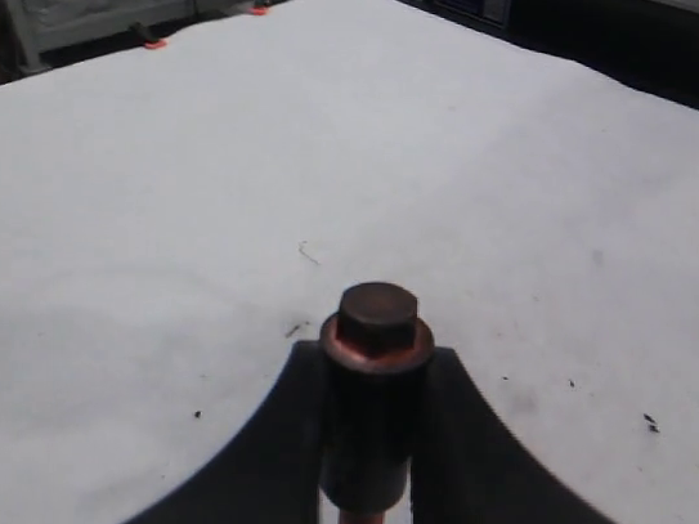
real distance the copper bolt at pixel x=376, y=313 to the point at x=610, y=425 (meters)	0.239
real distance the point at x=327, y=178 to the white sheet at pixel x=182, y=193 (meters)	0.110
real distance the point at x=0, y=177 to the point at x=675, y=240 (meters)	0.502
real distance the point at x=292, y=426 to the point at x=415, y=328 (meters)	0.031
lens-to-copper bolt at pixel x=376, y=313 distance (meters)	0.109
